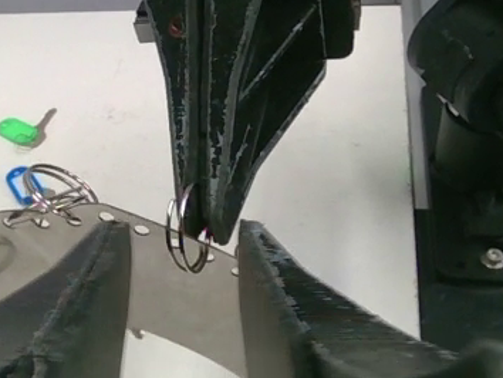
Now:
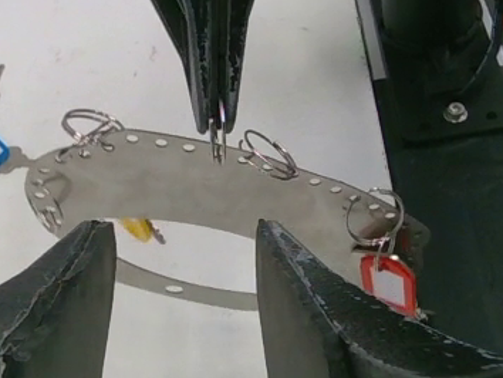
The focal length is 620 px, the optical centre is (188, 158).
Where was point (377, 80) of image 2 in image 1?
[419, 209]
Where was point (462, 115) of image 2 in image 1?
[499, 263]
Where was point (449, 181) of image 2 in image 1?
[477, 324]
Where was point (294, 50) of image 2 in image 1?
[342, 162]
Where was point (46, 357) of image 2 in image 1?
on the gripper
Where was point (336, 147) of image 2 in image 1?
[368, 264]
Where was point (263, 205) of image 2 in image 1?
hidden
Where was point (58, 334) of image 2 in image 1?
on the gripper
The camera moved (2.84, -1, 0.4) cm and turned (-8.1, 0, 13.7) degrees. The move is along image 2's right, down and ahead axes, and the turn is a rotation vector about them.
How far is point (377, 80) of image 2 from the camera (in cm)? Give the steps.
Same point in image 1: (419, 209)
Lens distortion: small
Without the rotation = (419, 209) rotated by (8.1, 0, -13.7) degrees = (415, 66)
Shift in x = 415 - 377 = 38 px
Pixels from centre = 415 - 188 = 227 px
Depth = (focal length × move right - pixels from centre × move ahead) / shift = (620 × 2.84 - 227 × 0.4) / 38 = (1760.8 - 90.8) / 38 = 1670 / 38 = 43.9 cm
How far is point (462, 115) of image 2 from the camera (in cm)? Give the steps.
Same point in image 1: (499, 263)
Lens distortion: small
Without the rotation = (499, 263) rotated by (8.1, 0, -13.7) degrees = (503, 99)
Shift in x = 503 - 462 = 41 px
Pixels from centre = 503 - 188 = 315 px
Depth = (focal length × move right - pixels from centre × move ahead) / shift = (620 × 2.84 - 315 × 0.4) / 41 = (1760.8 - 126) / 41 = 1634.8 / 41 = 39.9 cm
